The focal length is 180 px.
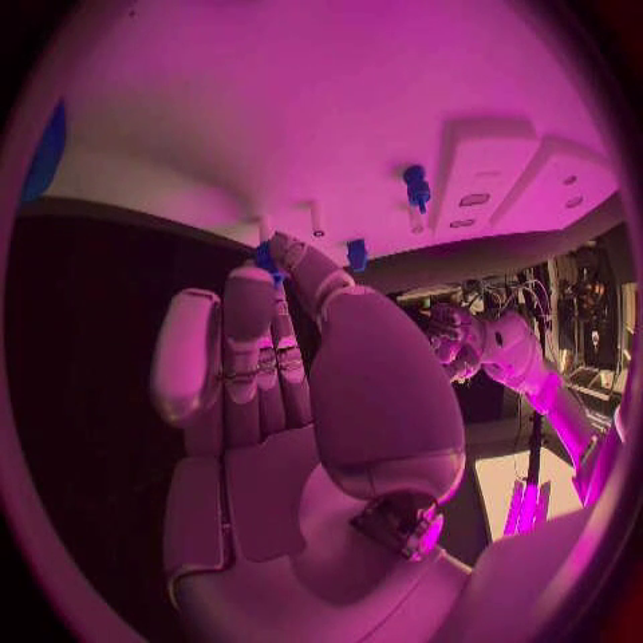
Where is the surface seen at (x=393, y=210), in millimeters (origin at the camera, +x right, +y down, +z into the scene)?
(61, -71, 127)

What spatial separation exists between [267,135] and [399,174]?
76 mm

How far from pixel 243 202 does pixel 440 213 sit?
0.14 m

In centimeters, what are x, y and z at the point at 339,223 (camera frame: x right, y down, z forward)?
(1.9, -6.6, 14.1)

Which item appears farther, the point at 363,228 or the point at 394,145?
the point at 363,228

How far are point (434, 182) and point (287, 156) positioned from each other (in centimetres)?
9.4

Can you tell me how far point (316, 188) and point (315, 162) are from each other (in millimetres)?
19

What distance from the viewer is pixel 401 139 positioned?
0.06 metres

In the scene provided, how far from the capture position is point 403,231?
0.16 meters

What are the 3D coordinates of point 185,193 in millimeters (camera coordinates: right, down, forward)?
(-74, -58, 75)

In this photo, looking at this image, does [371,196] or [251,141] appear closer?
[251,141]

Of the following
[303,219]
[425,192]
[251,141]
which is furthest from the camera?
[303,219]

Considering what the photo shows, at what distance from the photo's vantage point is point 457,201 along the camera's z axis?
95 millimetres

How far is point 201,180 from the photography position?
71 millimetres

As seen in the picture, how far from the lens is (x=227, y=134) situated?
0.173 ft

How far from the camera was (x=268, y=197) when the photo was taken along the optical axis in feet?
0.32

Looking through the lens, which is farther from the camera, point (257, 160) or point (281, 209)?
point (281, 209)

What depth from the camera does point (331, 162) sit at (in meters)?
0.08

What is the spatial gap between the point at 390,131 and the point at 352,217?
74 millimetres

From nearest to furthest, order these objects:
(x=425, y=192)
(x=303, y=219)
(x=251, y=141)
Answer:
(x=251, y=141) → (x=425, y=192) → (x=303, y=219)

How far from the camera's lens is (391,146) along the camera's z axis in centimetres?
6.8

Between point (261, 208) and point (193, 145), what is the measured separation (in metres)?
0.06

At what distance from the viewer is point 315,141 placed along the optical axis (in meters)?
0.07
